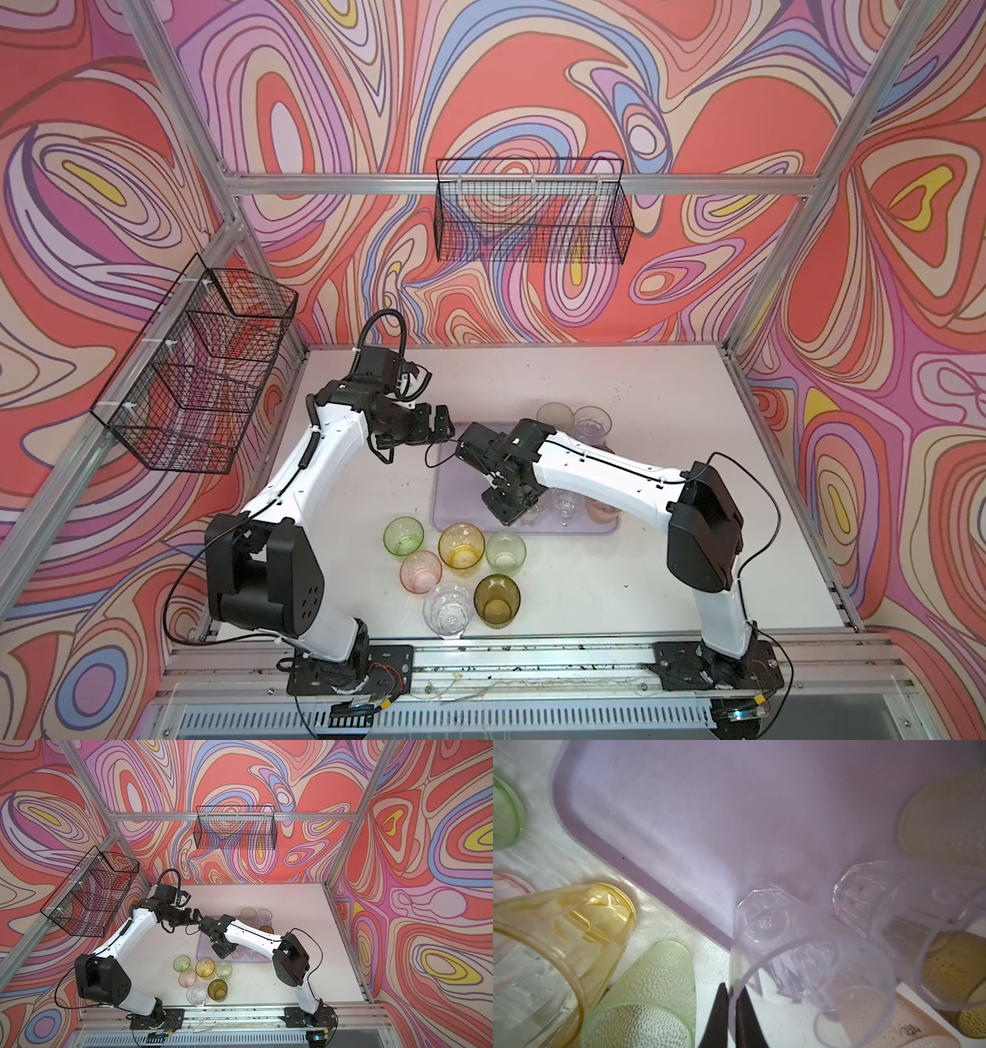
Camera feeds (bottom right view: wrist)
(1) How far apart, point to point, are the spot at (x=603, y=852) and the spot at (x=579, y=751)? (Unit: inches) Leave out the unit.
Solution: 2.6
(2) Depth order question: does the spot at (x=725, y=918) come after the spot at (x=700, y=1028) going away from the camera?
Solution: no
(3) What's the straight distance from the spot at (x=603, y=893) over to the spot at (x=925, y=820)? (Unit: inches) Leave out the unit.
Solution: 10.6
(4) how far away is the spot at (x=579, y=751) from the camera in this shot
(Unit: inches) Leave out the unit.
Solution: 4.8
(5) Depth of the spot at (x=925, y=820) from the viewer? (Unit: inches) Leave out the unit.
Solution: 5.4
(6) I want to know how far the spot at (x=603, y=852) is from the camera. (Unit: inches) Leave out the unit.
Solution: 5.6
